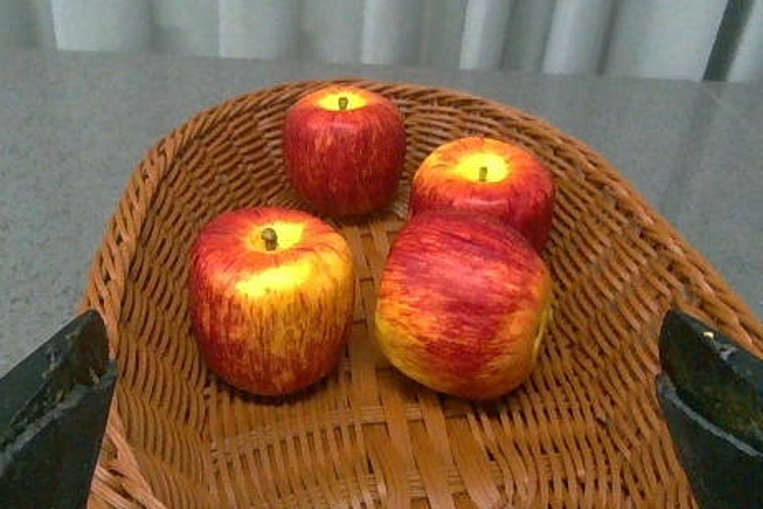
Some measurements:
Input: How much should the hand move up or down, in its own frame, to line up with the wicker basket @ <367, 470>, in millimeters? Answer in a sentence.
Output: The TCP, moving up or down in the end effector's frame to center on the wicker basket @ <367, 470>, needs to go 141 millimeters down.
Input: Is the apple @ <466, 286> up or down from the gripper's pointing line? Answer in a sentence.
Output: In the gripper frame, the vertical direction toward the apple @ <466, 286> is down.
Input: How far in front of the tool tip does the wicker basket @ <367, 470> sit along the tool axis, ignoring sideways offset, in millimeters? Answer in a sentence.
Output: For the fingertips to be even with the wicker basket @ <367, 470>, the arm must advance 77 millimeters.
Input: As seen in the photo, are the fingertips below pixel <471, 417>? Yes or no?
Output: No.
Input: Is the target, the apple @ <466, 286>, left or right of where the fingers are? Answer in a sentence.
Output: From the hand's current position, the apple @ <466, 286> is to the right.
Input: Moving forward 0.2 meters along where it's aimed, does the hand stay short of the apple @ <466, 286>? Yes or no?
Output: No
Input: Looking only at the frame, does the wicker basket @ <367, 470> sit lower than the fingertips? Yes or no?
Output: Yes.
